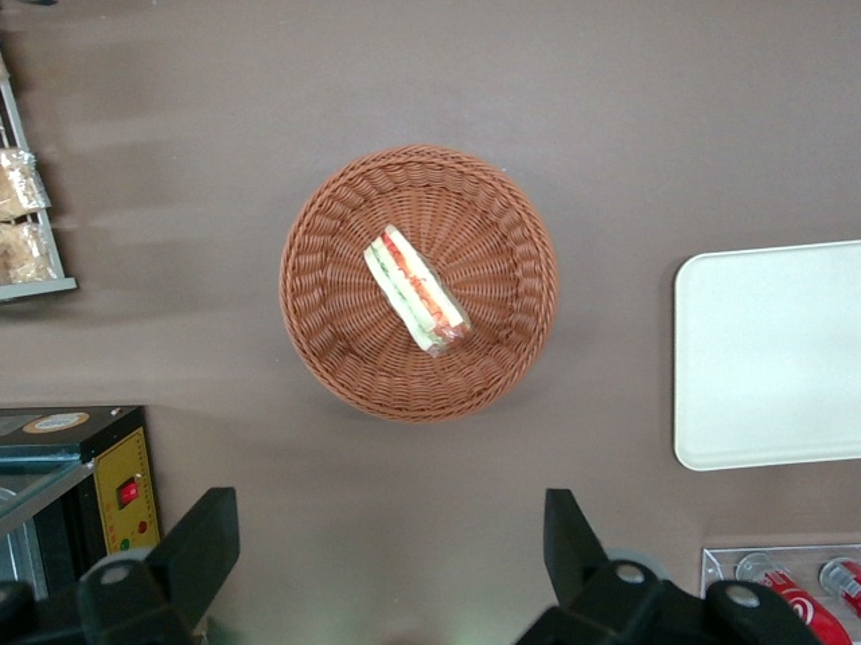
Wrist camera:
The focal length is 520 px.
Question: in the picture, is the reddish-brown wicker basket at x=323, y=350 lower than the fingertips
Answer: No.

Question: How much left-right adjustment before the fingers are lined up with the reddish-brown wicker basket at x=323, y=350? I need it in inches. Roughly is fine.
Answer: 4 left

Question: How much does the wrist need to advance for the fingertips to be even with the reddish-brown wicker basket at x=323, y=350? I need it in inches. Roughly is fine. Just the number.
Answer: 17

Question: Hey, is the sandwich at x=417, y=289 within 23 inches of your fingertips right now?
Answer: Yes.

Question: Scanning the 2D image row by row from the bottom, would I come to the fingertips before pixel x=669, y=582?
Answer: No.

